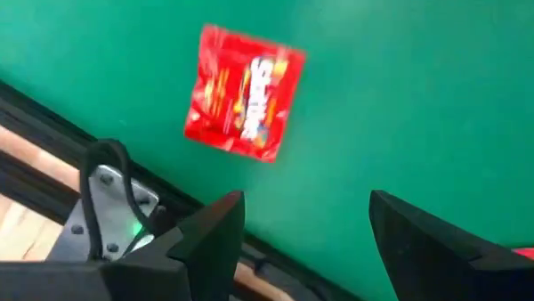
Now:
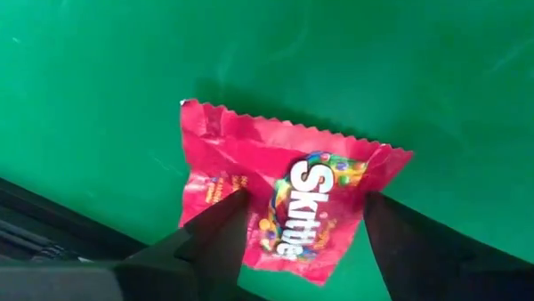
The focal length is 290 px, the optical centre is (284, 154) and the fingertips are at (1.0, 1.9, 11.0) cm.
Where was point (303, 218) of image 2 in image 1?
[258, 95]
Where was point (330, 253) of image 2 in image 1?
[275, 129]
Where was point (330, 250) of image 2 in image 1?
[275, 127]
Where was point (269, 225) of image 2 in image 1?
[239, 108]
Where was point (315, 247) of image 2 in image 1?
[267, 123]
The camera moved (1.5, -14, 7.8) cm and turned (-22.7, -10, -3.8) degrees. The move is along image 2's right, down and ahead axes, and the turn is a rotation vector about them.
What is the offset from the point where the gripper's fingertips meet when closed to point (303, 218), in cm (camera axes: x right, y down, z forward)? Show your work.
Match in image 1: (258, 95)
Lens distortion: small
Without the rotation = (258, 95) rotated by (22.7, 10, 3.8) degrees = (318, -44)
Disparity in y = -44 - 218 = -262 px
Pixels from centre = -44 - 154 = -198 px
Depth = (focal length × move down - pixels from centre × move ahead) / disparity = (290 × (-14) - (-198) × 7.8) / (-262) = (-4060 - (-1544.4)) / (-262) = -2515.6 / (-262) = 9.6 cm
Right of the camera = (x - centre x) × depth / focal length = (303 - 284) × 9.6 / 290 = 0.6 cm
Down from the camera = (y - centre y) × depth / focal length = (218 - 154) × 9.6 / 290 = 2.1 cm
From the fingertips = (right, down, depth) - fingertips = (0.6, 2.1, 9.6) - (1.0, 1.9, 11.0) = (-0.4, 0.2, -1.4) cm
Would closing now pinch that exact spot? yes
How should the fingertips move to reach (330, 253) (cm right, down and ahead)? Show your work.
Match in image 1: (275, 129)
Lens distortion: small
Without the rotation = (275, 129) rotated by (22.7, 10, 3.8) degrees = (335, 2)
Disparity in y = 2 - 253 = -251 px
Pixels from centre = 2 - 154 = -152 px
Depth = (focal length × move down - pixels from centre × move ahead) / disparity = (290 × (-14) - (-152) × 7.8) / (-251) = (-4060 - (-1185.6)) / (-251) = -2874.4 / (-251) = 11.5 cm
Right of the camera = (x - centre x) × depth / focal length = (330 - 284) × 11.5 / 290 = 1.8 cm
Down from the camera = (y - centre y) × depth / focal length = (253 - 154) × 11.5 / 290 = 3.9 cm
From the fingertips = (right, down, depth) - fingertips = (1.8, 3.9, 11.5) - (1.0, 1.9, 11.0) = (0.8, 2.0, 0.5) cm
Would closing now pinch that exact spot? no
